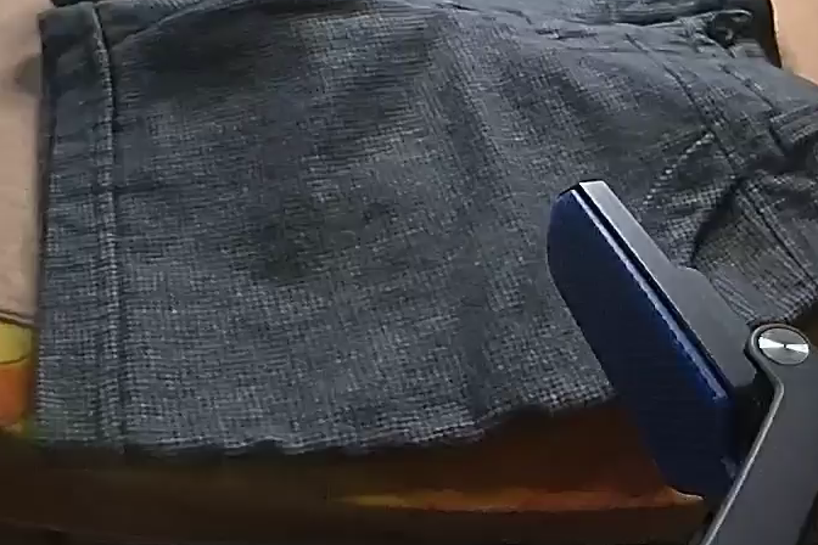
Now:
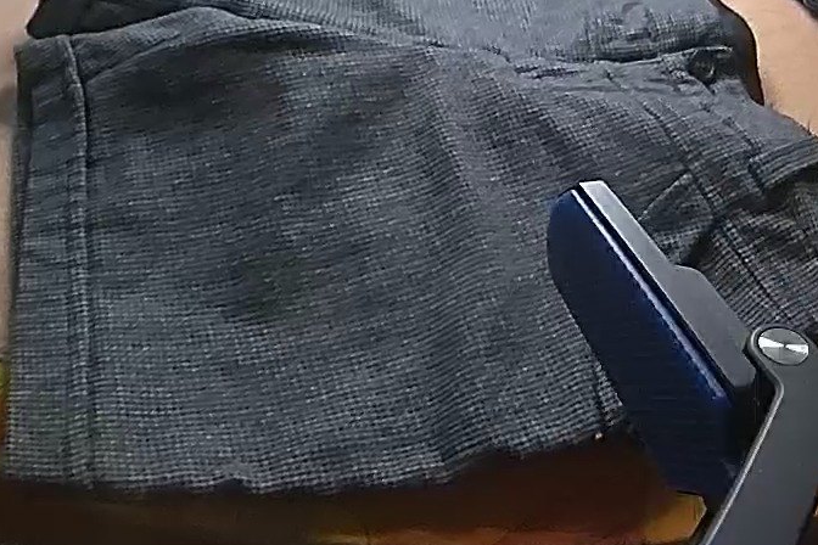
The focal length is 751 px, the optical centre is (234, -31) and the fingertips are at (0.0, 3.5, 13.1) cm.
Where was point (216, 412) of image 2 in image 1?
[246, 374]
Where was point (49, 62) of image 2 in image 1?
[73, 29]
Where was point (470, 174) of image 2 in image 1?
[495, 135]
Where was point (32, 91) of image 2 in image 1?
[56, 59]
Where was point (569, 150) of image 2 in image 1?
[592, 111]
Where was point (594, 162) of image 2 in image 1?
[617, 123]
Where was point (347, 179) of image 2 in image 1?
[374, 140]
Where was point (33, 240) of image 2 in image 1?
[60, 205]
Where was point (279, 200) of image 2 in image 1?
[305, 162]
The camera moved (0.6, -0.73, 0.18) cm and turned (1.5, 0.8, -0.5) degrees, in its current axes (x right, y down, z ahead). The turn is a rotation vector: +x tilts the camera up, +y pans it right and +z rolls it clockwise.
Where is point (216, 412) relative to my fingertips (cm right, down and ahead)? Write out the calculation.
In image 1: (246, 374)
Lens distortion: too large to triangulate
Estimated depth ≈ 23.4 cm
Right of the camera ≈ -0.7 cm
Down from the camera ≈ 15.8 cm
From the fingertips = (right, down, depth) - fingertips = (-0.7, 15.8, 23.4) - (0.0, 3.5, 13.1) = (-0.7, 12.3, 10.3) cm
Between the fingers? no
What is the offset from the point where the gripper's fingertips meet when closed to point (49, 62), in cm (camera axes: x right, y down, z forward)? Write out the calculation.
In image 1: (73, 29)
Lens distortion: too large to triangulate
Estimated depth ≈ 35.9 cm
Right of the camera ≈ -9.1 cm
Down from the camera ≈ 4.6 cm
From the fingertips = (right, down, depth) - fingertips = (-9.1, 4.6, 35.9) - (0.0, 3.5, 13.1) = (-9.1, 1.1, 22.8) cm
Between the fingers? no
